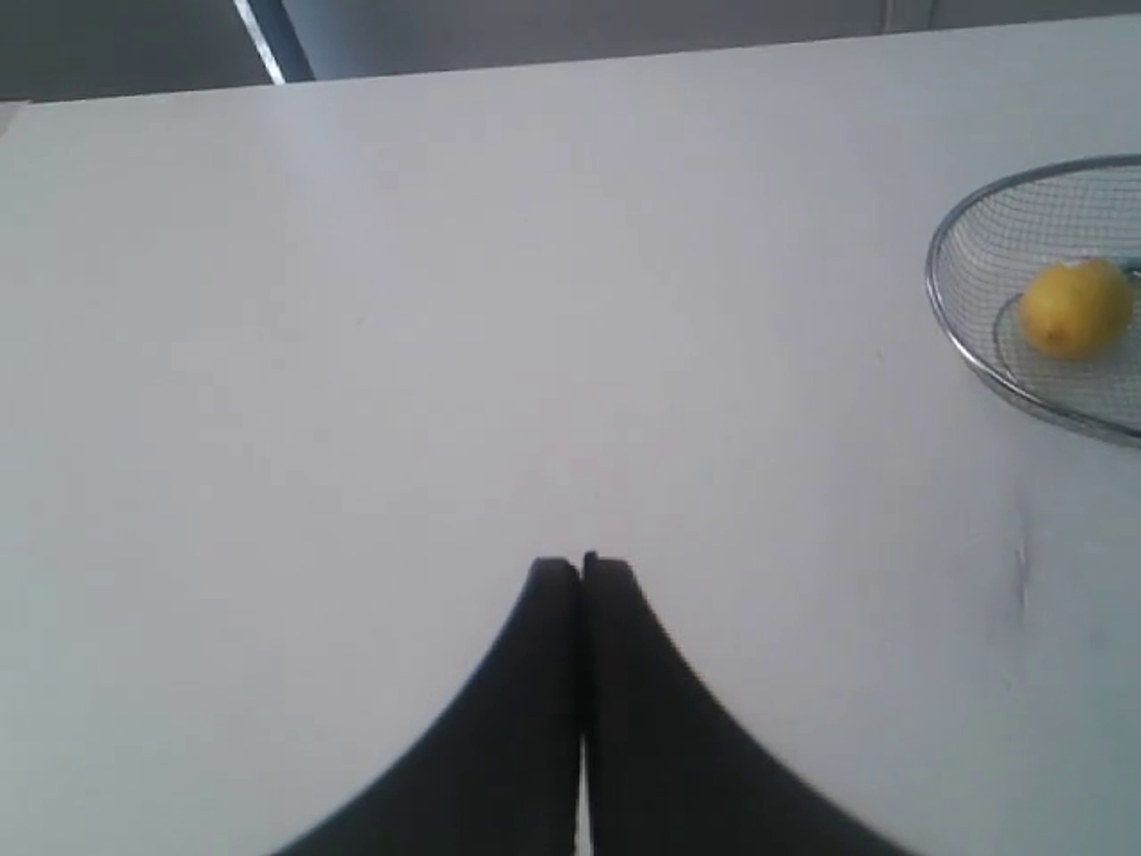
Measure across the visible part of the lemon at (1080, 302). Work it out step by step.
Actual size ≈ 5.6 cm
Endpoints: (1080, 261), (1080, 359)
Size in the image = 359 − 261 = 98 px
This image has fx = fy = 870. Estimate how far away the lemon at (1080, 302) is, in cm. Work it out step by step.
Distance = focal length × actual size ÷ size in the image = 870 × 5.6 ÷ 98 = 49.7 cm
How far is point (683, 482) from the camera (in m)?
0.535
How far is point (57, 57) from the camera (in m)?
1.005
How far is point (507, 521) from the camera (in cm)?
53.7
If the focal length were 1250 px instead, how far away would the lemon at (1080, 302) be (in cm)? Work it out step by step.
Distance = focal length × actual size ÷ size in the image = 1250 × 5.6 ÷ 98 = 71.4 cm
